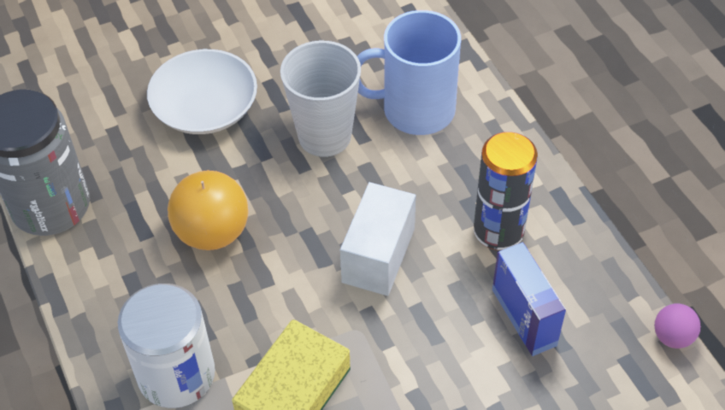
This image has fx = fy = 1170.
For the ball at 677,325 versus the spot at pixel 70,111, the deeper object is the spot at pixel 70,111.
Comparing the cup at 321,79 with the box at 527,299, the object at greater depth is the cup.
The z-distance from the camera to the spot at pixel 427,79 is 1.22 meters.
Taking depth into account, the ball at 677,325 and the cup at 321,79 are 0.45 meters apart.
